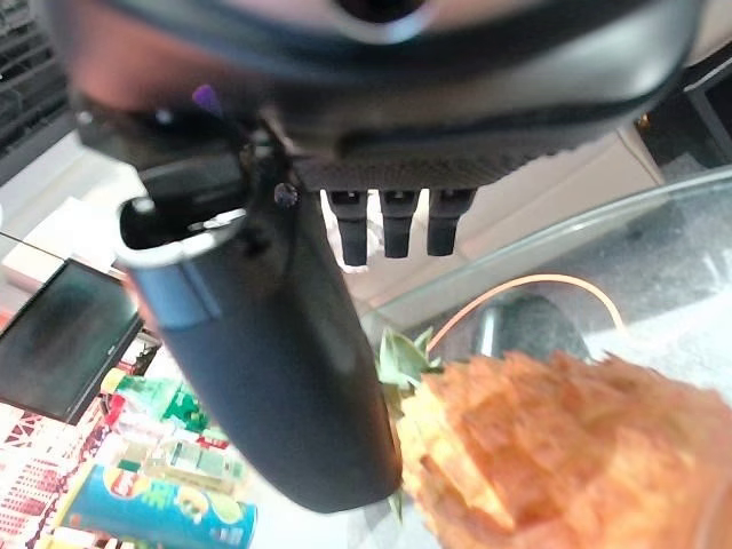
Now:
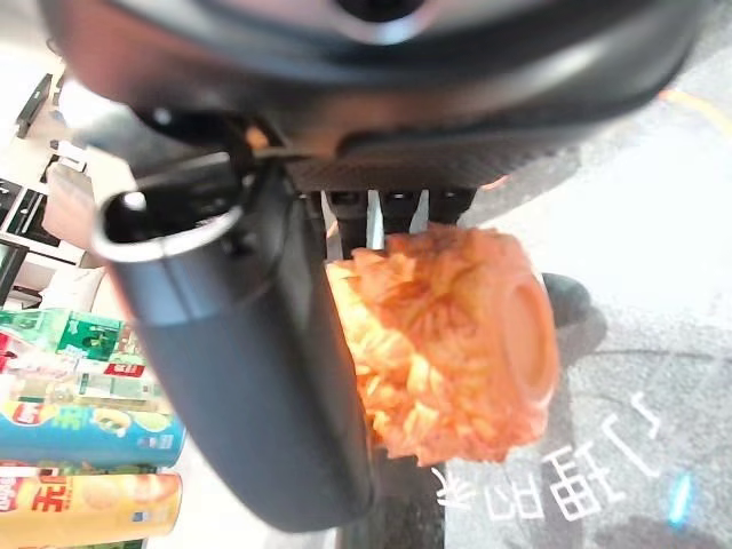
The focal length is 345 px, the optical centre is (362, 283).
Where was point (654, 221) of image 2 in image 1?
out of view
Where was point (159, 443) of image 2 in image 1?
[229, 536]
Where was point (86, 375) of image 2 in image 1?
[180, 445]
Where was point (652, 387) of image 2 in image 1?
out of view
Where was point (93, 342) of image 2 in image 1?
[192, 415]
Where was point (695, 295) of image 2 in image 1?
out of view
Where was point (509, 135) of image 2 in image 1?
on the gripper
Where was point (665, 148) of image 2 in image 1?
out of view
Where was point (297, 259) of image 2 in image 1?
moved
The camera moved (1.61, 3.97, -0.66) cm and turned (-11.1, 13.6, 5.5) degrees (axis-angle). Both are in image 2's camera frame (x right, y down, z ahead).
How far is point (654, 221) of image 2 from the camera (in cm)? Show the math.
Same point in image 1: out of view, so can't triangulate
Depth by eye: about 16.7 cm
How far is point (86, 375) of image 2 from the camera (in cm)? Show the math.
Same point in image 1: (180, 445)
Lens distortion: small
Without the rotation = (180, 445) rotated by (11.1, -13.6, -5.5) degrees = (95, 410)
Parallax in y = 410 - 375 = 35 px
Pixels from centre = 410 - 283 = 127 px
Depth = (focal length * move down - pixels from centre * move ahead) / parallax = (345 * 3.97 - 127 * (-0.66)) / 35 = (1369.65 - (-83.82)) / 35 = 1453.47 / 35 = 41.5 cm
